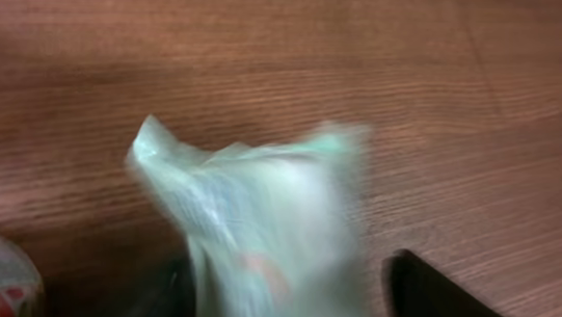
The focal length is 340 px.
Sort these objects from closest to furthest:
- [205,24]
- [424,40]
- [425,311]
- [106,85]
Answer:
[425,311] < [106,85] < [205,24] < [424,40]

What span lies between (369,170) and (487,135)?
95mm

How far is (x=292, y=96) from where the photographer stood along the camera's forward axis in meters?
0.171

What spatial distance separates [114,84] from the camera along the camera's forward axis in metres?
0.145

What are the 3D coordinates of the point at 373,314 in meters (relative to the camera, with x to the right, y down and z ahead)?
(0.042, 0.070, 0.151)

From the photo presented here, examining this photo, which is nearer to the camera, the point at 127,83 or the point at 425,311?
the point at 425,311

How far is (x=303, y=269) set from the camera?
0.139 metres

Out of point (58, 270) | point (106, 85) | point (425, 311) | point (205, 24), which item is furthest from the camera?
point (205, 24)

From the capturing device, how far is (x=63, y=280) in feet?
0.394

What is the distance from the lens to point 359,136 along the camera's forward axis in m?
0.177

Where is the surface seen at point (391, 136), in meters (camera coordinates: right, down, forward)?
(0.061, -0.012, 0.183)

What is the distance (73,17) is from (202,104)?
67mm

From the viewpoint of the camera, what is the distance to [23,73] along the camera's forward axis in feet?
0.443

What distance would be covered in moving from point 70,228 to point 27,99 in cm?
5.4

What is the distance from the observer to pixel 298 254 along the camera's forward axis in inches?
5.51

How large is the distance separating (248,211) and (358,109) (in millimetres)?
86

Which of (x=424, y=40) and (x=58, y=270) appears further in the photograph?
(x=424, y=40)

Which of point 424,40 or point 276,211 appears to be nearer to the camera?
point 276,211

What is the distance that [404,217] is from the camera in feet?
0.561

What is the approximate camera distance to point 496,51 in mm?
237

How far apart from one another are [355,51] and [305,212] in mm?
103

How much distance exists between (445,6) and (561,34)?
0.130 metres

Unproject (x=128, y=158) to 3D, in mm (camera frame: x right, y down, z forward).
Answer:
(-61, 0, 138)
